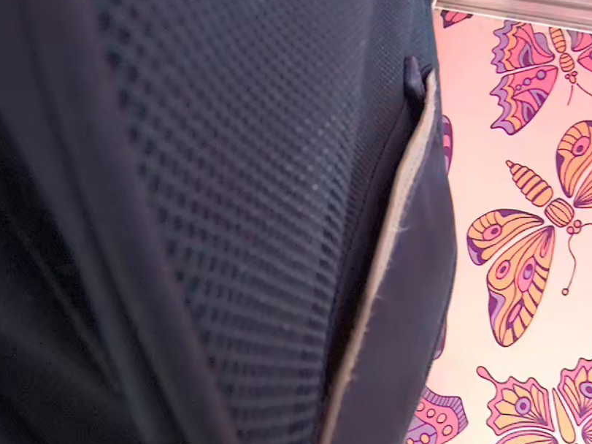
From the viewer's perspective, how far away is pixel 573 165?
656mm

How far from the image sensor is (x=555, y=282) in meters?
0.642

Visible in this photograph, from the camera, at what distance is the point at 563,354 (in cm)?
62.6

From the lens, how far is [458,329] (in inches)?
26.49

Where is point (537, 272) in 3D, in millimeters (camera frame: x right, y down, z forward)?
(311, 61, 650)

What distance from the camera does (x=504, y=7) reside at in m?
0.698

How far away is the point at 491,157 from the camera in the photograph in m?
0.693

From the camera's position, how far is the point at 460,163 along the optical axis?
0.707 meters

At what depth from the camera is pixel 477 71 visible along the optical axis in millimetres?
719

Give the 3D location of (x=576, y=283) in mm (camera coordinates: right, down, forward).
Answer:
(351, 72, 634)

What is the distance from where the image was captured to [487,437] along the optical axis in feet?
2.100
